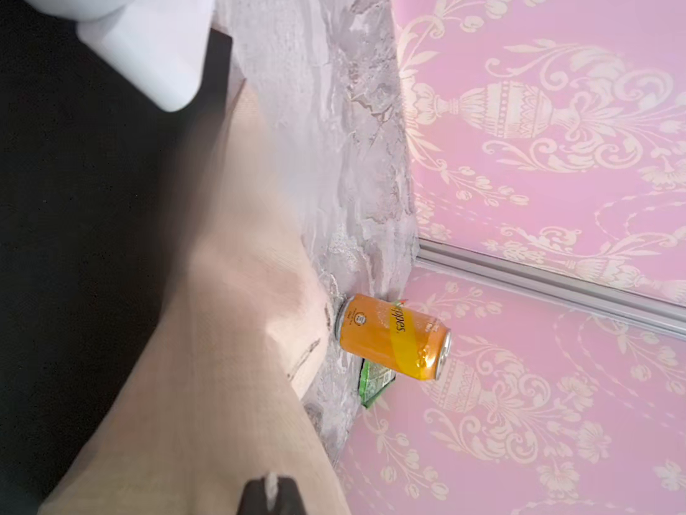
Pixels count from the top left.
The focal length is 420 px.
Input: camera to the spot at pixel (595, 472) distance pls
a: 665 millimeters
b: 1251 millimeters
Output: a
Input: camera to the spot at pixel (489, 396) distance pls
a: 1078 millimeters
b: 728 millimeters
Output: b
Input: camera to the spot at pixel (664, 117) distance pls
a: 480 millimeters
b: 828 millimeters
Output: a
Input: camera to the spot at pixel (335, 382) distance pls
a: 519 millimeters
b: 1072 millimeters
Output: a
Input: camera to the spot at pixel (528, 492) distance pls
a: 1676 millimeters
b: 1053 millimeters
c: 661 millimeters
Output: c
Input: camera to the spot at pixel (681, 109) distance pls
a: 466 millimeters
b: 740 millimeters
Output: a
